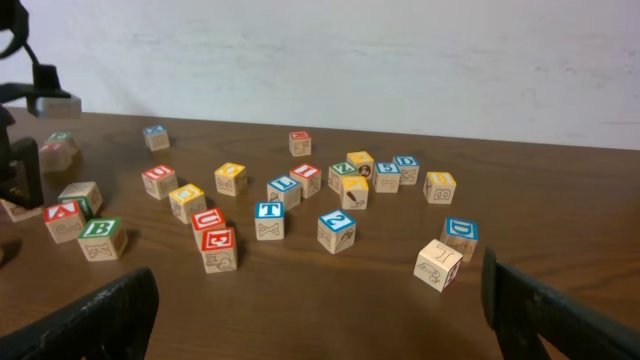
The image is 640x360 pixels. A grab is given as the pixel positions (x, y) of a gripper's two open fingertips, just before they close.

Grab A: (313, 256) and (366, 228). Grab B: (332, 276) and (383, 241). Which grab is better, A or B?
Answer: A

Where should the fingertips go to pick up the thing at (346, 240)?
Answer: [[306, 251], [360, 223]]

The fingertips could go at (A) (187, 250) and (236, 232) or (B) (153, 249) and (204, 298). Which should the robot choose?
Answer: A

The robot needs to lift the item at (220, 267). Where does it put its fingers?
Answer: [[188, 256], [243, 238]]

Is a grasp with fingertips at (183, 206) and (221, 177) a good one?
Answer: No

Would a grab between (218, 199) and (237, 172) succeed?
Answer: Yes

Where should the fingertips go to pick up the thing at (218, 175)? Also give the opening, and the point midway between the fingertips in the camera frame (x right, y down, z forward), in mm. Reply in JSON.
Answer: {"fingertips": [[217, 201], [252, 174]], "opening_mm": 73, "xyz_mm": [-106, 11, 429]}

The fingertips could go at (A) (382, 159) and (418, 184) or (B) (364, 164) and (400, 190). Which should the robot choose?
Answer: B

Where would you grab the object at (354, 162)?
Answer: [[329, 201], [369, 191]]

